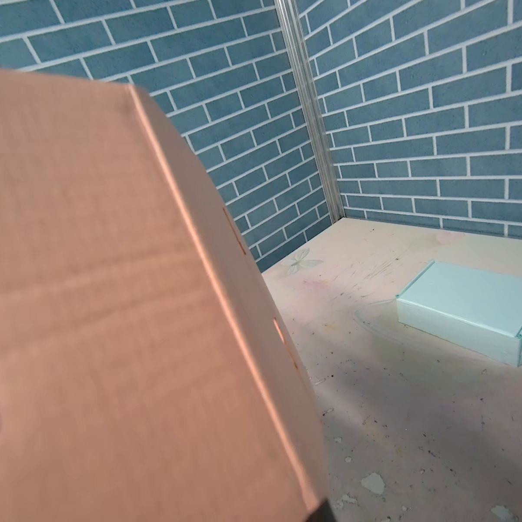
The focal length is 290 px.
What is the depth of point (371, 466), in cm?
30.1
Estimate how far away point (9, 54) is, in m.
0.470
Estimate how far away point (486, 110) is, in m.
0.490
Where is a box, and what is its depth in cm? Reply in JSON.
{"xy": [486, 310], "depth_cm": 35.8}
